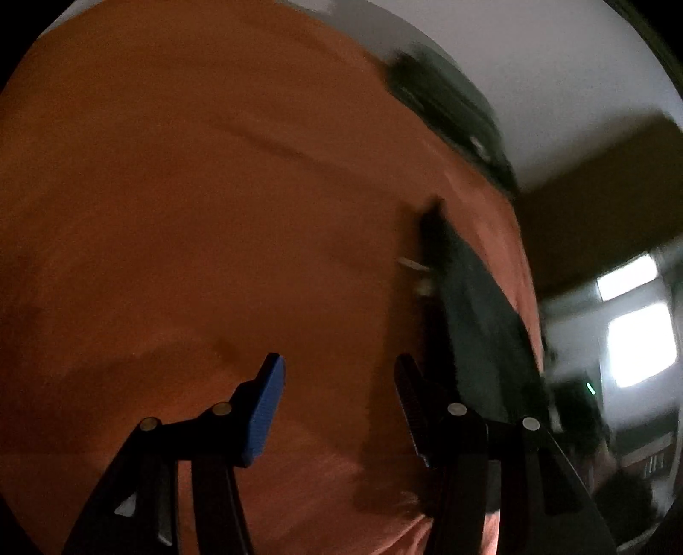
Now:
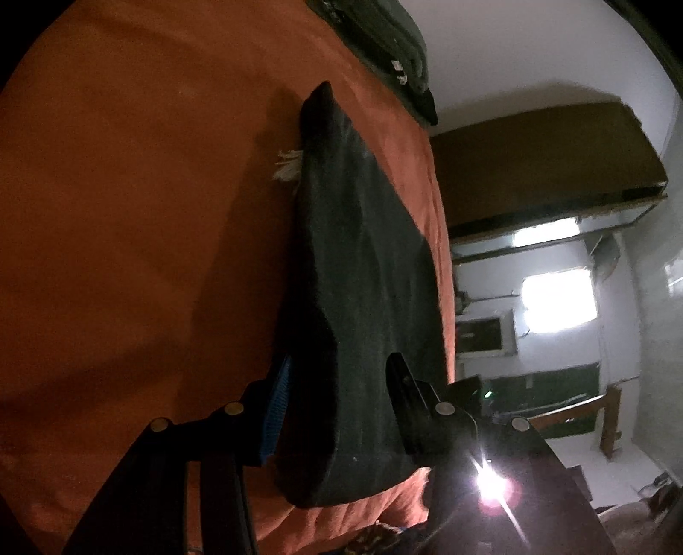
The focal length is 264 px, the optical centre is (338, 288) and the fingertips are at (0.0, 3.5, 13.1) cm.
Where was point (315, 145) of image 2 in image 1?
[438, 262]
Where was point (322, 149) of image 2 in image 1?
[443, 263]
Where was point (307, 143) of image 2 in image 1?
[434, 261]
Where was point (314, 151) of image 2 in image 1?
[439, 267]
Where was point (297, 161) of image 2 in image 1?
[429, 277]
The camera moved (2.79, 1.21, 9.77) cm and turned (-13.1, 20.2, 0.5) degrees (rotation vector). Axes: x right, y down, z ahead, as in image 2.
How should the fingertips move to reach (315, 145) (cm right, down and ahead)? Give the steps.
Same point in image 1: (438, 262)
Lens distortion: too large to triangulate
Depth by eye ≈ 21.0 cm
Right of the camera ≈ -2.1 cm
Down from the camera ≈ -12.8 cm
Offset = (right, down, depth) - fingertips = (-2.1, -12.8, 21.0) - (0.0, 3.5, 13.1) = (-2.1, -16.3, 7.9) cm
Is that point where the fingertips would close? no
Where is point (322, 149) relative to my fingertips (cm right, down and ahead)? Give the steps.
Same point in image 1: (443, 263)
Lens distortion: too large to triangulate
Depth by eye ≈ 21.3 cm
Right of the camera ≈ -1.5 cm
Down from the camera ≈ -12.5 cm
Offset = (right, down, depth) - fingertips = (-1.5, -12.5, 21.3) - (0.0, 3.5, 13.1) = (-1.5, -16.0, 8.2) cm
Is that point where the fingertips would close? no
